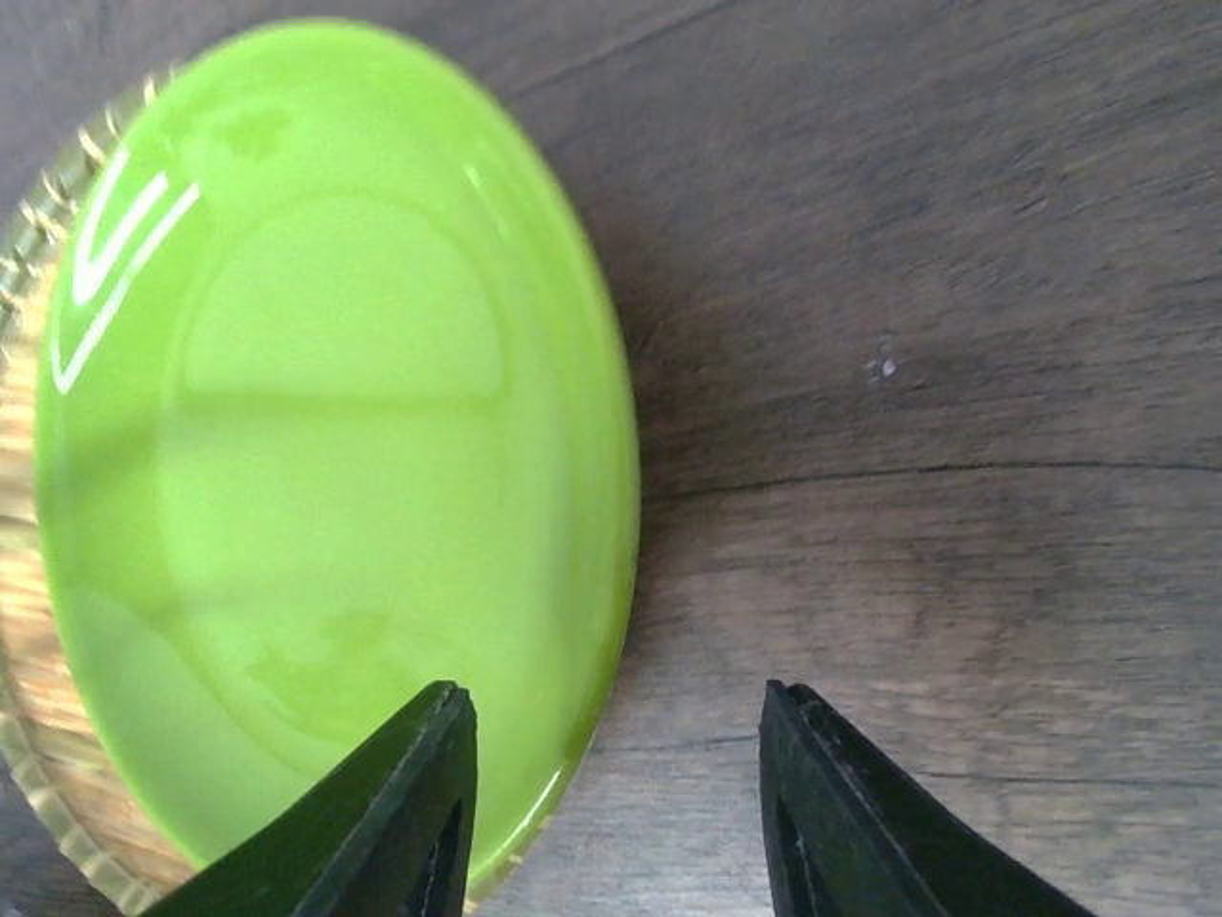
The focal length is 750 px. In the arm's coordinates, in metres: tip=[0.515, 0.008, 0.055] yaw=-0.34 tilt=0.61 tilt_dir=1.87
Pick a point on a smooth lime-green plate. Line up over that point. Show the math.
Smooth lime-green plate: at (337, 440)
Going straight down, the gripper lands at: (700, 665)
Offset right in the picture: about -0.070 m
Offset up in the picture: about 0.040 m
Picture right, in the arm's axes = (cos(yaw), sin(yaw)) = (cos(-0.34), sin(-0.34)) = (0.943, -0.333)
Picture up, in the arm's axes = (-sin(yaw), cos(yaw)) = (0.333, 0.943)
Move = offset right * picture right + offset up * picture up = -0.070 * (0.943, -0.333) + 0.040 * (0.333, 0.943) = (-0.053, 0.061) m
New position = tip + move = (0.515, 0.008) + (-0.053, 0.061) = (0.462, 0.069) m
Distance to move = sqrt((-0.053)^2 + 0.061^2) = 0.081 m
Lined up before the move (within 0.02 m)? 0.081 >= 0.02, so no
